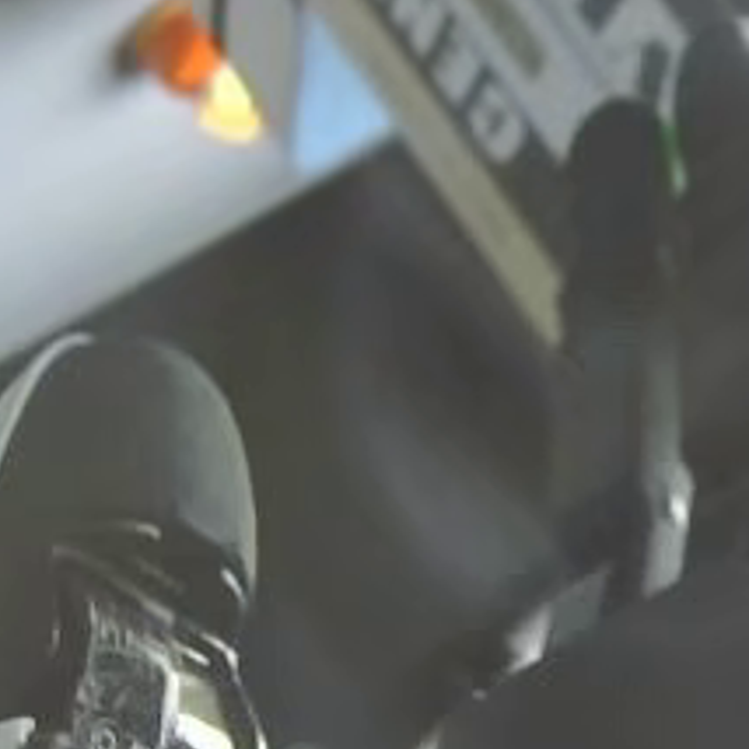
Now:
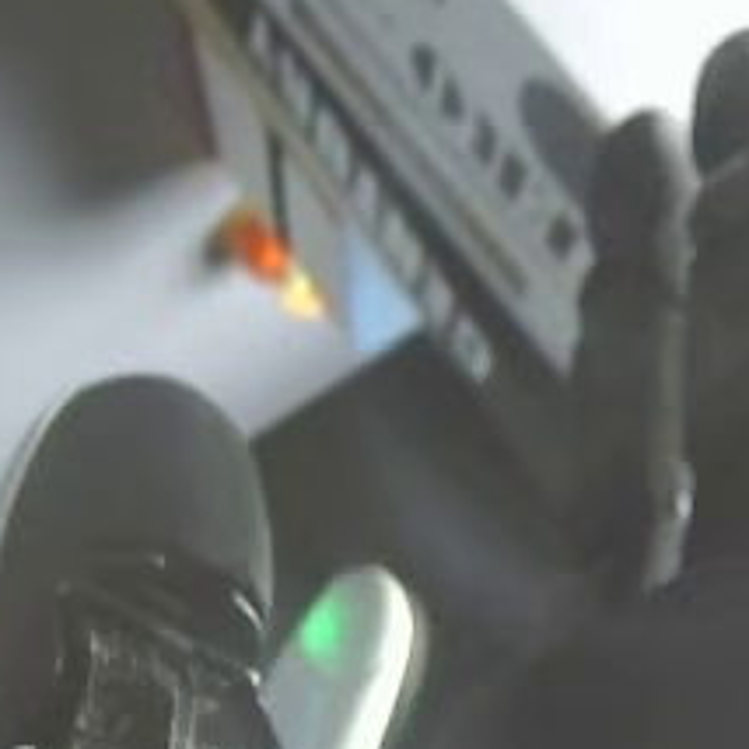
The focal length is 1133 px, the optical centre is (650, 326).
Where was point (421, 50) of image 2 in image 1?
out of view
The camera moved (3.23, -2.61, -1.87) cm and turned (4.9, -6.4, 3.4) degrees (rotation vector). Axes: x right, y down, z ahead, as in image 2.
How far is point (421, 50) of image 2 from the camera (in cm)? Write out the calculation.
In image 1: out of view, so can't triangulate
Depth by eye ≈ 25.0 cm
